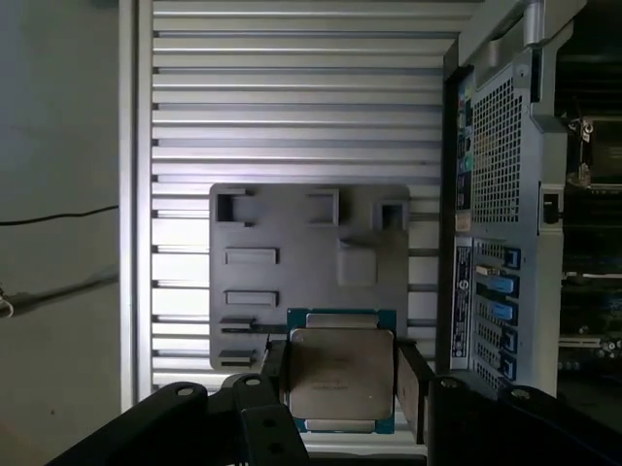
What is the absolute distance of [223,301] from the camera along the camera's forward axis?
1.388 ft

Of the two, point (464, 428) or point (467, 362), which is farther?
point (467, 362)

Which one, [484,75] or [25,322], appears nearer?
[484,75]

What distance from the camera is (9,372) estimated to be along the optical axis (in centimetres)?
132.5

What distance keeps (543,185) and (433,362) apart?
0.815 ft

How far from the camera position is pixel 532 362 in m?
0.26

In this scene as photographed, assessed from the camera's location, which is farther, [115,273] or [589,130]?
[115,273]

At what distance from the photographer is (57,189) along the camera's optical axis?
50.94 inches

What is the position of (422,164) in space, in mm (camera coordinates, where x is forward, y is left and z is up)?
(421, -121, 80)

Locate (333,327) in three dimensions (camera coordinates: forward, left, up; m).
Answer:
(0.159, -0.009, -0.037)

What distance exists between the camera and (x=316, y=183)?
425 mm

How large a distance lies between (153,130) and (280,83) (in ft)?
0.50

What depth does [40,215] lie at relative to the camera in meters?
1.30

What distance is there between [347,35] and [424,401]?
0.40 meters

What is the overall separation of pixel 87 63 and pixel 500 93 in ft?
4.60

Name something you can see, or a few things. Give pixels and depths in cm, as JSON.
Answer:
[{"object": "grey fixture plate", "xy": [293, 233], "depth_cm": 42.0}, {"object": "cpu", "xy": [341, 369], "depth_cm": 15.7}, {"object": "desk", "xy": [293, 96], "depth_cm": 42.1}]

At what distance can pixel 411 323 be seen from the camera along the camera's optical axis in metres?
0.43

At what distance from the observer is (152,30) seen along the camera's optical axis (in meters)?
0.42
